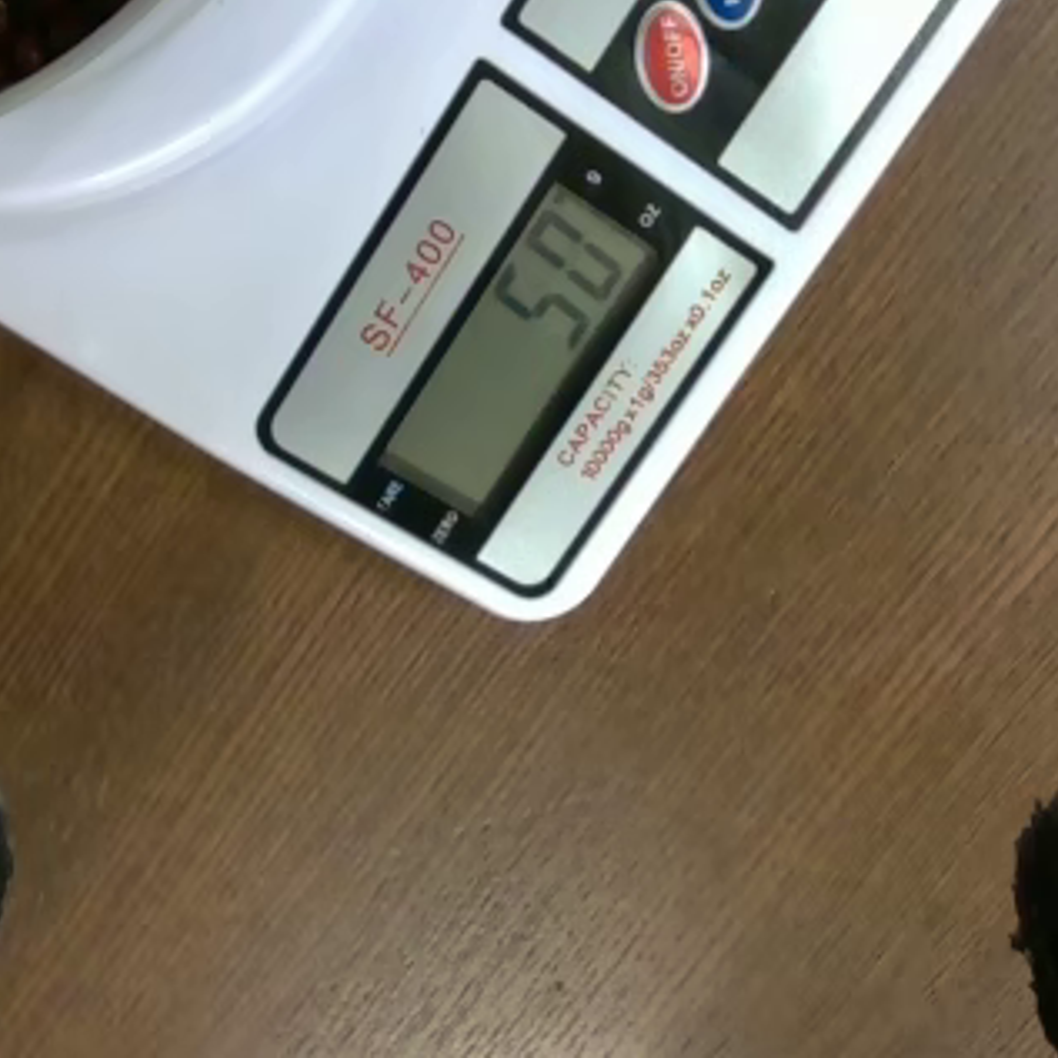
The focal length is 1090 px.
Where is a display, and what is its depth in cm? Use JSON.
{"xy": [572, 275], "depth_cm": 17.0}
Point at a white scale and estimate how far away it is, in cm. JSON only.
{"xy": [415, 218], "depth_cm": 16.5}
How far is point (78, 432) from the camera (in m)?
0.194
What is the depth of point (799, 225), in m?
0.171
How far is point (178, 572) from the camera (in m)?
0.199
